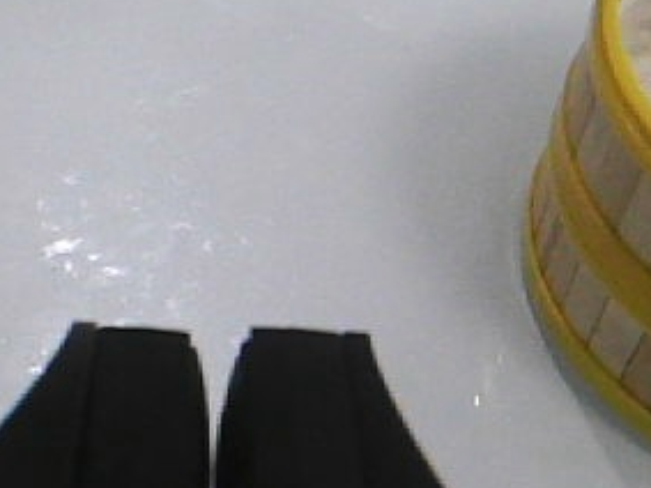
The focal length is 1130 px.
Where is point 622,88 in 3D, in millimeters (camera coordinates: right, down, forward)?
(98, -52, 384)

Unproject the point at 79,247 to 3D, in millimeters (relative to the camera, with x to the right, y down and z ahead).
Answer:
(-107, 2, 486)

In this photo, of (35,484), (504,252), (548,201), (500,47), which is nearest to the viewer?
(35,484)

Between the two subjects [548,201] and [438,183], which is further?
[438,183]

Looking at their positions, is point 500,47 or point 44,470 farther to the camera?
point 500,47

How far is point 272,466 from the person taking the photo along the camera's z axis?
0.313 feet

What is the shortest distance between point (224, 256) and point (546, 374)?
14.0 centimetres

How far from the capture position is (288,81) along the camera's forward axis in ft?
1.831

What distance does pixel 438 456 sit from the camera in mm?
442

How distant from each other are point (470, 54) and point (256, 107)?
0.116 metres

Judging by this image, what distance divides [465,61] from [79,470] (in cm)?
50.7

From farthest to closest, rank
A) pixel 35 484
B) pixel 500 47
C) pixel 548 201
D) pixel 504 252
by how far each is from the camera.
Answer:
pixel 500 47, pixel 504 252, pixel 548 201, pixel 35 484

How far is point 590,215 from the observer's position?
422 mm

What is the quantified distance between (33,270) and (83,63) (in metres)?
0.129

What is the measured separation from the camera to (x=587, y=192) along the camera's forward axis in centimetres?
42.2

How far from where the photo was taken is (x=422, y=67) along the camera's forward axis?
1.871ft

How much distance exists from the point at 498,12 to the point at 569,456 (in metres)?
0.253

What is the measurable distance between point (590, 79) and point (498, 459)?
0.480ft

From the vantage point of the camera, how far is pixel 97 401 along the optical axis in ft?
0.329

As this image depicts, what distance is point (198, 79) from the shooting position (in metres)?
0.555

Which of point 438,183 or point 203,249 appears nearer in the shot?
point 203,249

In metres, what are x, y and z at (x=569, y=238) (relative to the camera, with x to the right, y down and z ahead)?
(0.092, -0.003, 0.442)

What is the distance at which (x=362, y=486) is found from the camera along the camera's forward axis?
0.094 metres
